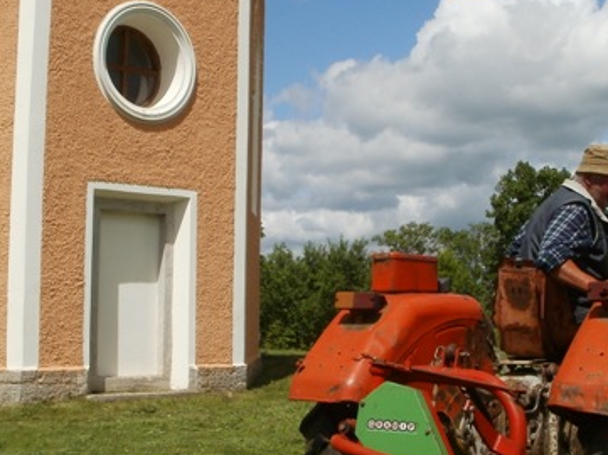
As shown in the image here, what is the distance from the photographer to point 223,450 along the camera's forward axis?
26.2 feet

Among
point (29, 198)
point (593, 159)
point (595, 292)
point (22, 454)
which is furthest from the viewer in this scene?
point (29, 198)

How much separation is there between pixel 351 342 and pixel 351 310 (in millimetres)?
267

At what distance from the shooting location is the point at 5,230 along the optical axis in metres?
11.4

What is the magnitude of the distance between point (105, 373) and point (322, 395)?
8.82 meters

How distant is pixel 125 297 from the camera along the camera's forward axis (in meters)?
12.5

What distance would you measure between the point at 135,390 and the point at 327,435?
8742mm

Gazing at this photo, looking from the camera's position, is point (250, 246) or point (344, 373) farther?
point (250, 246)

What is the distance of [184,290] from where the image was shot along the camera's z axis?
12713 mm

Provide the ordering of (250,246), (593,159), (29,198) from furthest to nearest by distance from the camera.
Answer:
(250,246) > (29,198) > (593,159)

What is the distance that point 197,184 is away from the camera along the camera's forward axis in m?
12.8

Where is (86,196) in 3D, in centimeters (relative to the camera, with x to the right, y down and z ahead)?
(-264, -38, 1193)

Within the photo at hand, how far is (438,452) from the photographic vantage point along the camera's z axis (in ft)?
11.3

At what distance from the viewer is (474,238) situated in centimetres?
5318

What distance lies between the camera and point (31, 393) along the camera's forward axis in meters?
11.2

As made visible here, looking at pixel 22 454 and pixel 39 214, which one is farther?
pixel 39 214

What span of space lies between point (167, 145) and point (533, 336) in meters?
8.88

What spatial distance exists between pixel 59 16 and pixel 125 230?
2.77 m

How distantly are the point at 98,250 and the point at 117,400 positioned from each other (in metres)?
1.92

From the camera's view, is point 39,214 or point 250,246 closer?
point 39,214

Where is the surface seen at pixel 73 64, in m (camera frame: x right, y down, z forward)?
(-2.80, -1.97, 11.89)

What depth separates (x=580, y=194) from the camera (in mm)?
4405

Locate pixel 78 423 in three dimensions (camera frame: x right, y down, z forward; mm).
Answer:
(-2257, 1964, 9821)
